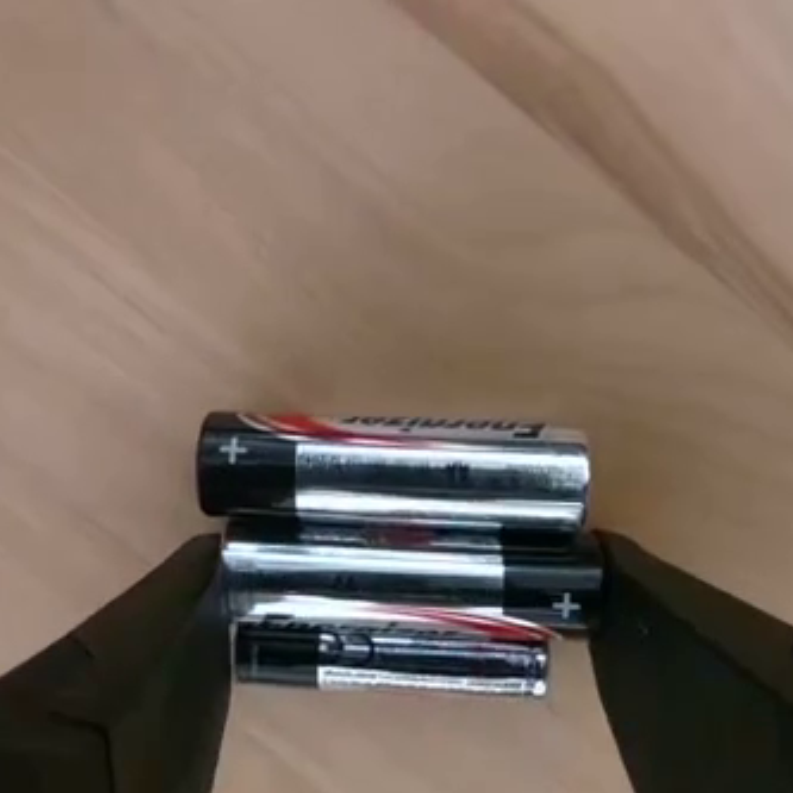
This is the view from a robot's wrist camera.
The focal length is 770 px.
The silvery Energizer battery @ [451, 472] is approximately 0.013 metres in width.
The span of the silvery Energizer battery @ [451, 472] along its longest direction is 0.047 metres.
